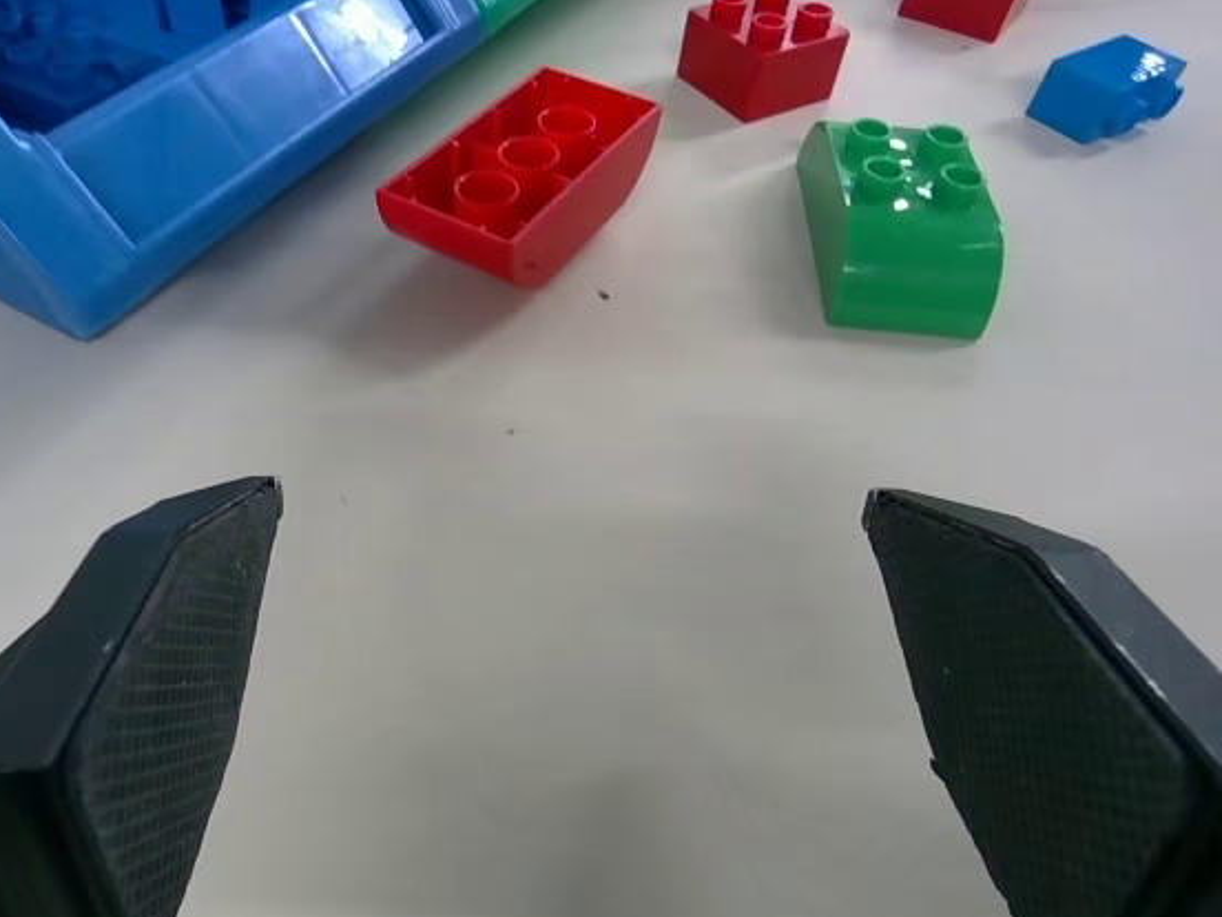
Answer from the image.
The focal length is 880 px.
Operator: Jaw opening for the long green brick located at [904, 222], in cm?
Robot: It measures about 4.0 centimeters.
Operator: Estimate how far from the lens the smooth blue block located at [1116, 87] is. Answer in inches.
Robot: The camera is 8.5 inches from the smooth blue block located at [1116, 87].
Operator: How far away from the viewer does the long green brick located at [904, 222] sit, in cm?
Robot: Estimated at 17.2 centimeters.
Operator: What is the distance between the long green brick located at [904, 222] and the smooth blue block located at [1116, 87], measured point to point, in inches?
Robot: I'd say 3.8 inches.
